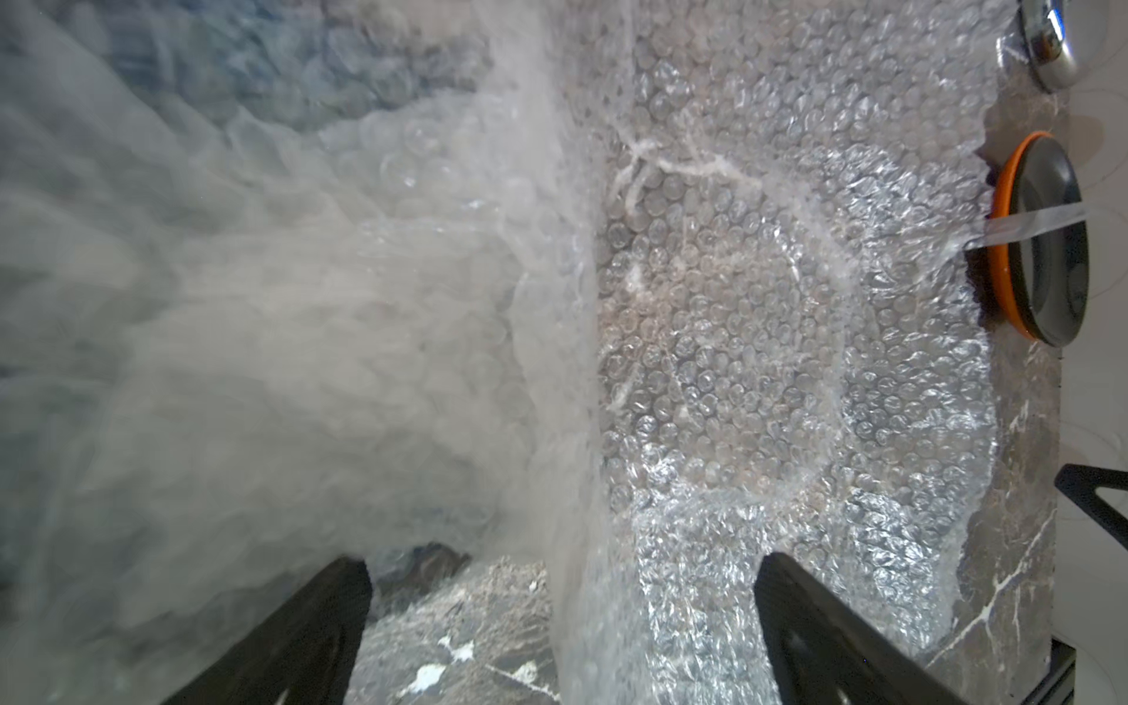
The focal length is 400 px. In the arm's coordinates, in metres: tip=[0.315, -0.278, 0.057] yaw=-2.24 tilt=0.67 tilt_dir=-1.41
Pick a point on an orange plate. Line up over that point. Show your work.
Orange plate: pixel (1000, 209)
Where the gripper would land: (498, 511)
Gap right in the picture ≈ 0.354 m
Gap up in the picture ≈ 0.141 m
Picture right, in the arm's axes = (cos(yaw), sin(yaw)) = (cos(-2.24), sin(-2.24)) = (-0.620, -0.784)
Picture up, in the arm's axes = (-sin(yaw), cos(yaw)) = (0.784, -0.620)
Move = gap right · picture right + gap up · picture up = 0.354 · (-0.620, -0.784) + 0.141 · (0.784, -0.620) = (-0.109, -0.365) m
Goal = tip + move = (0.315, -0.278) + (-0.109, -0.365) = (0.206, -0.643) m
Length of the move = √((-0.109)² + (-0.365)²) = 0.381 m
Lined up to begin with (within 0.02 m)? 0.381 ≥ 0.02, so no
